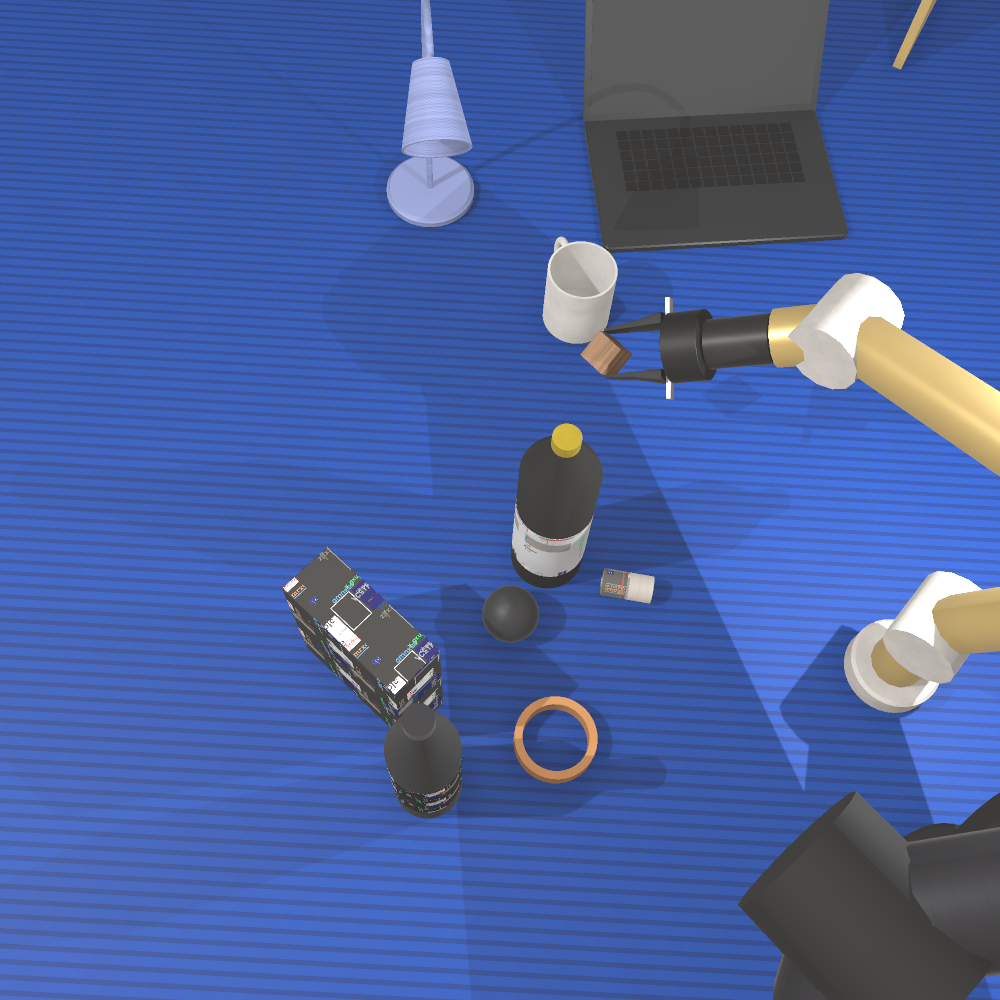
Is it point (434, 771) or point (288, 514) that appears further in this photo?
point (288, 514)

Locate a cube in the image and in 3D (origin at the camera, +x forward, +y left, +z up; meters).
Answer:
(606, 354), at (1.252, -0.118, 0.162)

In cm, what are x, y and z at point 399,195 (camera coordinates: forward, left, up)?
(159.8, 14.3, 43.2)

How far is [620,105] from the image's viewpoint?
1.665 metres

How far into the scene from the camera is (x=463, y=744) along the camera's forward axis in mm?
1292

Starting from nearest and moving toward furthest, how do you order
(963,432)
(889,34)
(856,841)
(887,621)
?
1. (856,841)
2. (963,432)
3. (887,621)
4. (889,34)

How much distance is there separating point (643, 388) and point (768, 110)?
0.522 metres

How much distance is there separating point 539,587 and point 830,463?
0.418 meters

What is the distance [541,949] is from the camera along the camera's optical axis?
1202 millimetres

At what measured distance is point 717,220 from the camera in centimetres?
160.3

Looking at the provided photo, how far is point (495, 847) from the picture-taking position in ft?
4.085

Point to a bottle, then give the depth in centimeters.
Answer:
(424,761), 106.0 centimeters

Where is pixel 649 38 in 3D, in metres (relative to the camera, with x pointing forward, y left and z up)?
(1.617, -0.215, 0.663)

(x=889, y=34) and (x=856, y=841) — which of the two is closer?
(x=856, y=841)

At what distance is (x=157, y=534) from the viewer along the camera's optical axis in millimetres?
1389

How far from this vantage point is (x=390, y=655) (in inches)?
44.28

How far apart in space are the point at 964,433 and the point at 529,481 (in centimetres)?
41.8

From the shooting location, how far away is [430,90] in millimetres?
1177

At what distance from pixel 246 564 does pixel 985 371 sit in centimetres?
101.0
